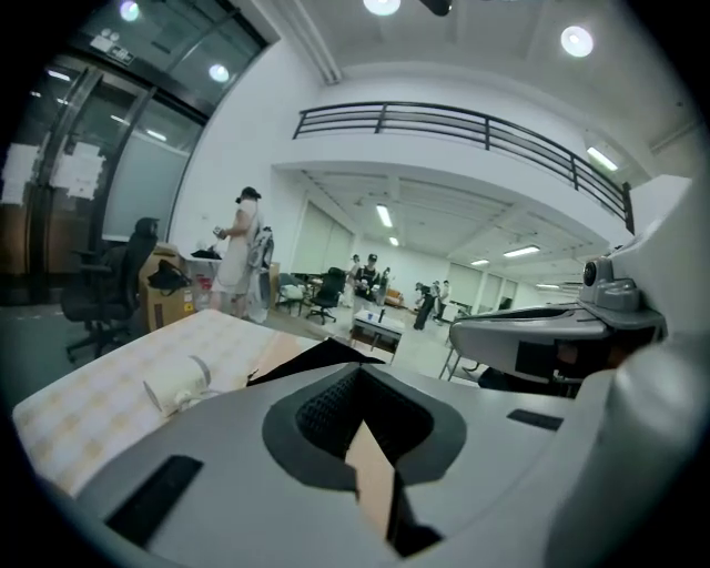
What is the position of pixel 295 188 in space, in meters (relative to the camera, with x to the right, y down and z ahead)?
(-1.239, -1.873, 3.014)

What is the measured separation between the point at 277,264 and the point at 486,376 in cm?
350.3

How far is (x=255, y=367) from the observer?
1.158 ft

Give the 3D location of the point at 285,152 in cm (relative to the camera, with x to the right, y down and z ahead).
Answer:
(-115.3, -207.3, 219.2)

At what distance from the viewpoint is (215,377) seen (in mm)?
269

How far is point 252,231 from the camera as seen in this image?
56.36 inches

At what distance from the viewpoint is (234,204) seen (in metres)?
1.99

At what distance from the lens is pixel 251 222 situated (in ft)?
4.58

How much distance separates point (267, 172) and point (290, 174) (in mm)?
544

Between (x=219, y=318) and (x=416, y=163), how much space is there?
225.6cm

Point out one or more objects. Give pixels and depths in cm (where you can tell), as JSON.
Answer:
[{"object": "bag", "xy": [323, 358], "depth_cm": 46.4}, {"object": "hair dryer", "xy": [179, 382]}]

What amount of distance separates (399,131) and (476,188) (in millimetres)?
1308

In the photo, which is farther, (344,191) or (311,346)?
(344,191)

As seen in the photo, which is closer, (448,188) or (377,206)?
(448,188)

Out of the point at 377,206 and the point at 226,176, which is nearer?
the point at 226,176

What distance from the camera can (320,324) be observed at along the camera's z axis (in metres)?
3.12

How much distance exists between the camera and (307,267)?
4.48 meters

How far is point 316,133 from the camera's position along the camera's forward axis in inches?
89.77
